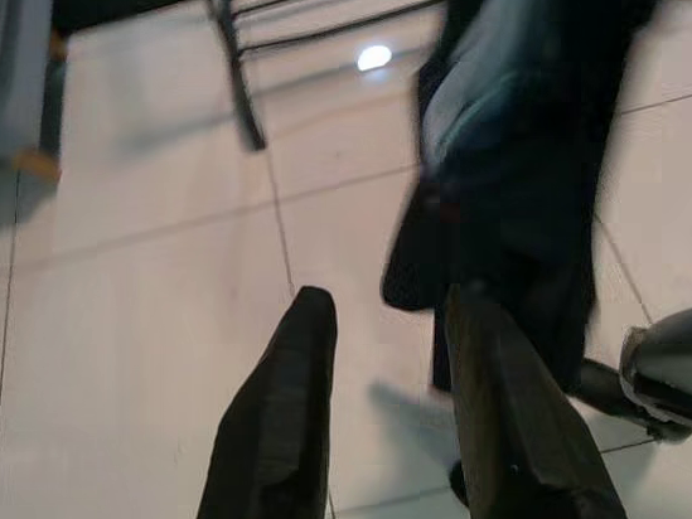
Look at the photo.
Input: Roughly how much farther back than the point at <654, 335> is the point at <245, 131> in metres?
Output: 0.510 meters.
Input: For this image, determine the depth of the point at <324, 149>. I need it in metres.
Output: 0.961 meters.
Input: Tell me if the point at <680, 456> is beyond 1.2 meters from the camera. Answer yes or no.
Output: No.
